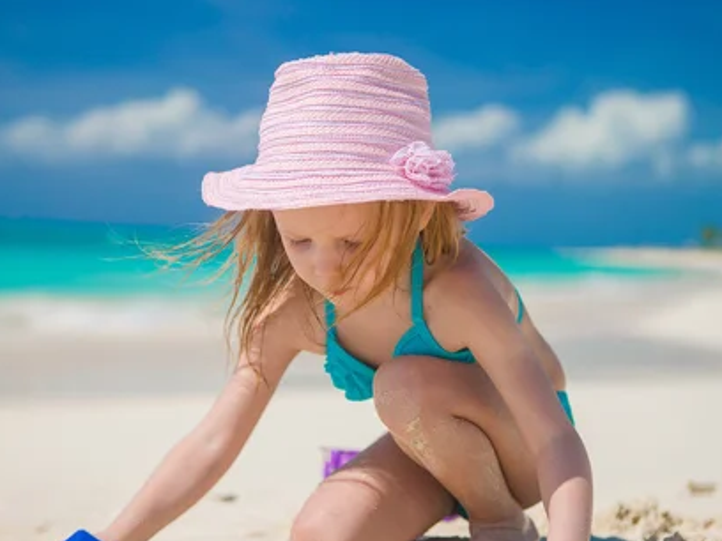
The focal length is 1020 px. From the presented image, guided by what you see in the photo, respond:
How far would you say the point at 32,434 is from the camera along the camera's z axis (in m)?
5.07

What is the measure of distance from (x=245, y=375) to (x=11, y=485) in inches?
67.0

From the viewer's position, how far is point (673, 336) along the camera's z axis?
10116 millimetres

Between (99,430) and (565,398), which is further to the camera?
(99,430)

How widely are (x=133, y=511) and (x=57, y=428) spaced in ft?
9.18

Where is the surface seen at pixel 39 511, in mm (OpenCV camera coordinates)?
(-1146, 862, 3587)

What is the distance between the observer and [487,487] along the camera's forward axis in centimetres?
278

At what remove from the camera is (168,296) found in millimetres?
15005

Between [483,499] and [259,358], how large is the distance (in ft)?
2.41

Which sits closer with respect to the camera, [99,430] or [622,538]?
[622,538]

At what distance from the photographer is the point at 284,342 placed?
9.32ft

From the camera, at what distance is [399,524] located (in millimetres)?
2774

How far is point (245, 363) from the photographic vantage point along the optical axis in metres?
2.83

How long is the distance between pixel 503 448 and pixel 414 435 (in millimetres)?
291

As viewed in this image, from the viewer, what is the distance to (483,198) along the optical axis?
8.12 feet

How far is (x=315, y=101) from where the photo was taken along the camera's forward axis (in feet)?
7.85

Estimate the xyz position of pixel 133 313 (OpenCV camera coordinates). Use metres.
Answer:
(-2.80, 0.53, 12.43)

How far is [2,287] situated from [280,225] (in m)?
15.6

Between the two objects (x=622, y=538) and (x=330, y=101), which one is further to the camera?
(x=622, y=538)

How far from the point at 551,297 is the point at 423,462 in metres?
14.6

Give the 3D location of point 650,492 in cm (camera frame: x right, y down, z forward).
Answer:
(110, 84, 386)

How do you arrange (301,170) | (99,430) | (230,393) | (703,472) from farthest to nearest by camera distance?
(99,430) → (703,472) → (230,393) → (301,170)

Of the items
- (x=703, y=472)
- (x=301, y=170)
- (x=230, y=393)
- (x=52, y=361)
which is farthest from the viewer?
(x=52, y=361)
